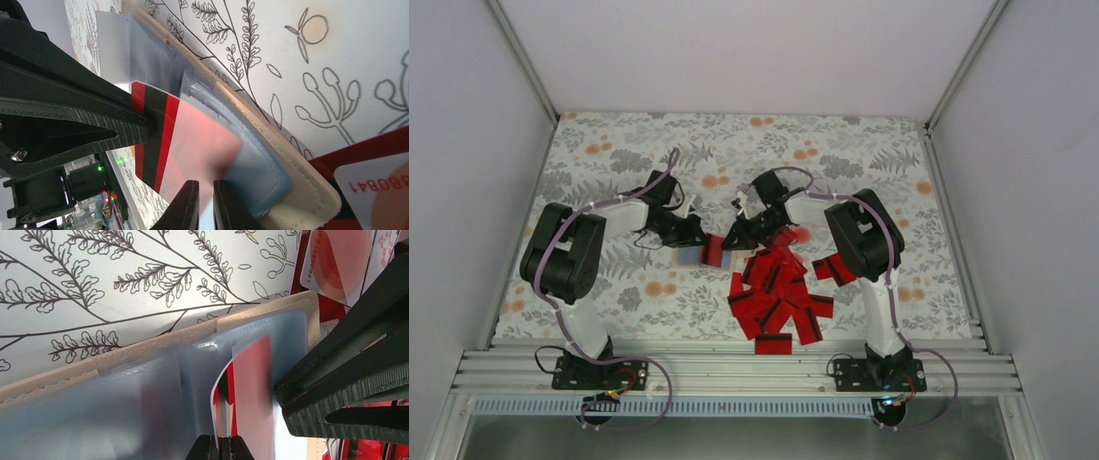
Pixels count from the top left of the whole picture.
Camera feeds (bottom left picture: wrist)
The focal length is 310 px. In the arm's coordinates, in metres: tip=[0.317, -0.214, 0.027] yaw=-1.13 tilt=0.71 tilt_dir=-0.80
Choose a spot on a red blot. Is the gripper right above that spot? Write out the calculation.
Red blot: at (338, 243)
Going straight down, the gripper lands at: (195, 434)
Error right in the picture ~ 0.089 m
Error up in the picture ~ 0.067 m
Picture right, in the arm's axes = (cos(yaw), sin(yaw)) = (cos(-1.13), sin(-1.13)) = (0.427, -0.904)
Picture up, in the arm's axes = (-sin(yaw), cos(yaw)) = (0.904, 0.427)
Move = error right * picture right + error up * picture up = 0.089 * (0.427, -0.904) + 0.067 * (0.904, 0.427) = (0.099, -0.052) m
Goal = tip + move = (0.317, -0.214) + (0.099, -0.052) = (0.416, -0.266) m
Distance to move = sqrt(0.099**2 + (-0.052)**2) = 0.112 m
Lined up (within 0.02 m)? 0.112 >= 0.02, so no
